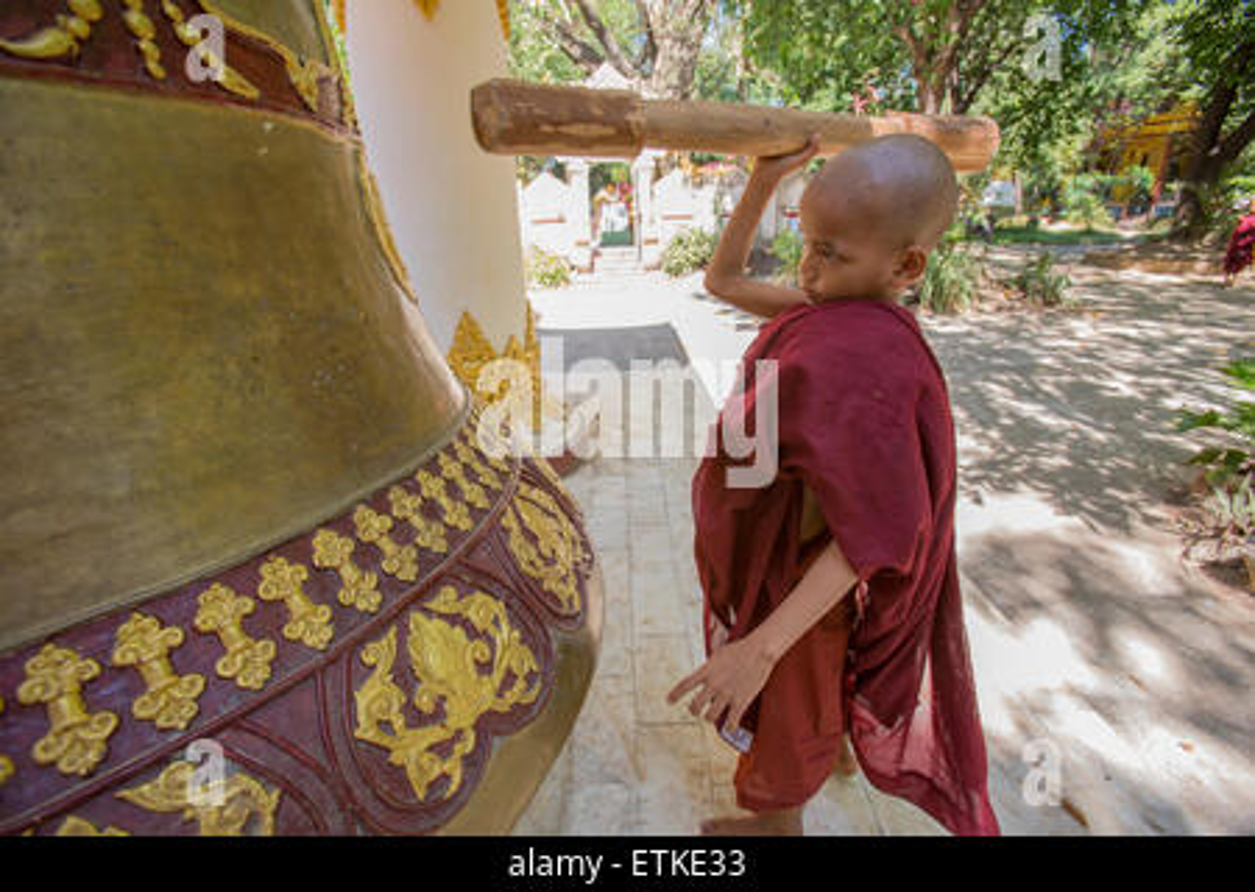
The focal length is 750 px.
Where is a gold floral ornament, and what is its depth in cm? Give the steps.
Pixel: (444, 687)
Edge pixels: (391, 762), (500, 603)
Size in pixels = √((500 − 391)² + (762 − 603)²) = 193 px
Actual size ≈ 19.6 cm
Depth = focal length × actual size / size in pixels = 750 × 19.6 / 193 = 76.2 cm
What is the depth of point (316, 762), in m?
0.67
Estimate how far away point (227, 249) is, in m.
0.72
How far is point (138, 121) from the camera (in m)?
0.67
